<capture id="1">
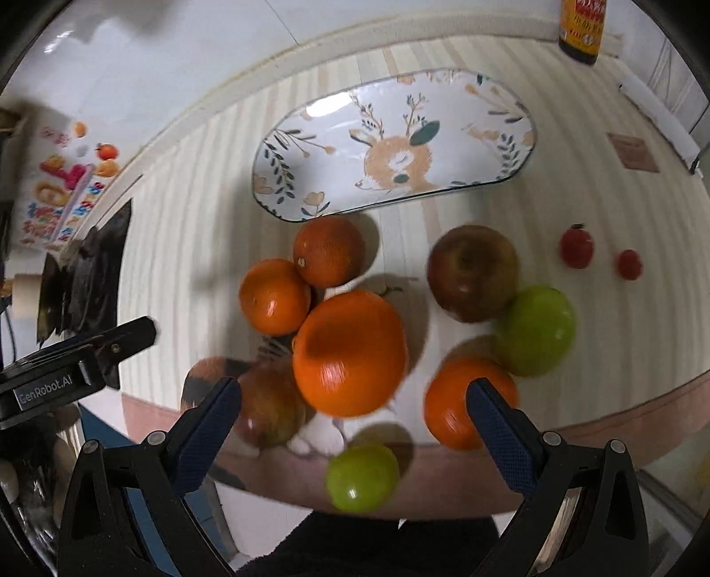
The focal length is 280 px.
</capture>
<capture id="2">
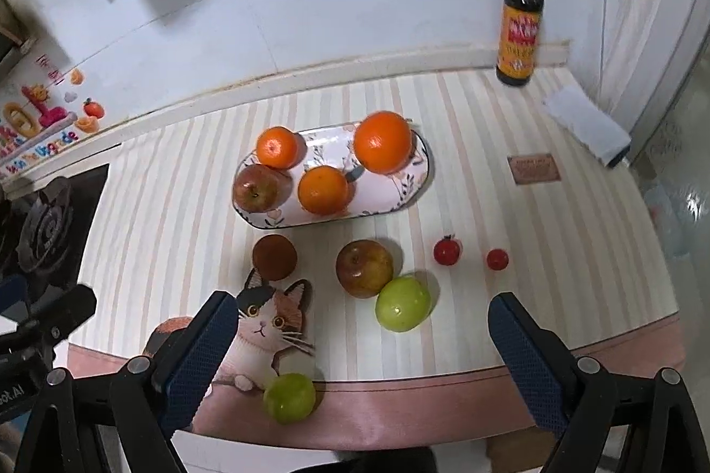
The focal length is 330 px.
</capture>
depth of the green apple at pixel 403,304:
319 mm
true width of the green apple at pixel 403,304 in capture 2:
59 mm
